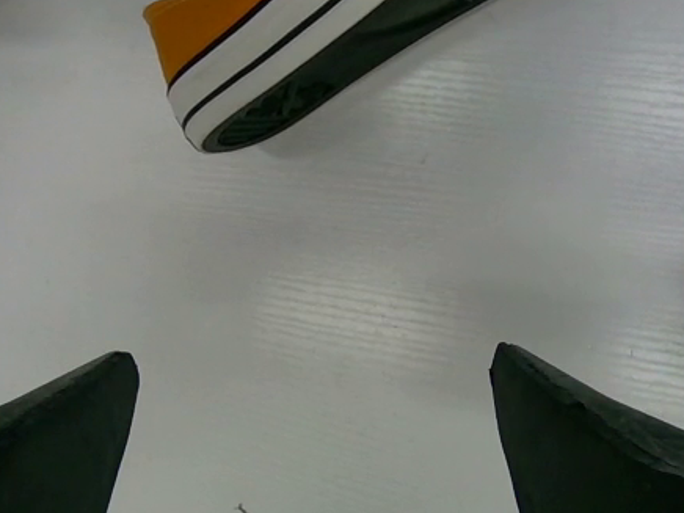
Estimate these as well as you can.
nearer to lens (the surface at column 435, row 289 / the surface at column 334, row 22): The surface at column 334, row 22
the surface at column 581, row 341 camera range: 278 millimeters
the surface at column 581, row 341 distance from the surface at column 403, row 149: 118 millimeters
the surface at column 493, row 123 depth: 273 millimeters
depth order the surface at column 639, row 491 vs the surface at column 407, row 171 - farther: The surface at column 407, row 171
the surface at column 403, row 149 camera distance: 288 millimeters
